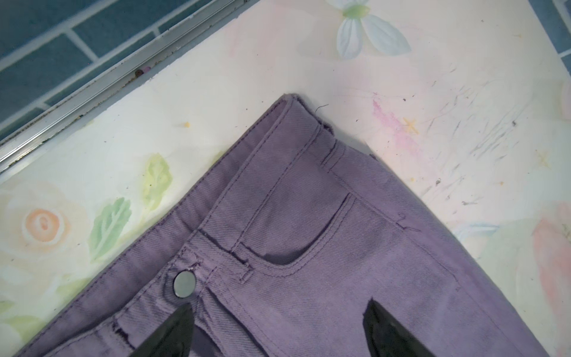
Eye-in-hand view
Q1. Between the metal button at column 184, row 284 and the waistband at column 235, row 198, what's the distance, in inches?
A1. Estimated: 3.0in.

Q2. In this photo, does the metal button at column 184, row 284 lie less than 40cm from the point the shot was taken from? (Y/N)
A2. Y

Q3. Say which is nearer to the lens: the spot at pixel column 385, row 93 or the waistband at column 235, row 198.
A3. Going with the waistband at column 235, row 198.

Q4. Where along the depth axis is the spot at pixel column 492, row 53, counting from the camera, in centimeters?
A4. 24.5cm.

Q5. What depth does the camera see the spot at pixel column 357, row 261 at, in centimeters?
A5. That's 19.3cm.

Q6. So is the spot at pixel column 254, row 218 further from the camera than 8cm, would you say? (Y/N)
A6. Y

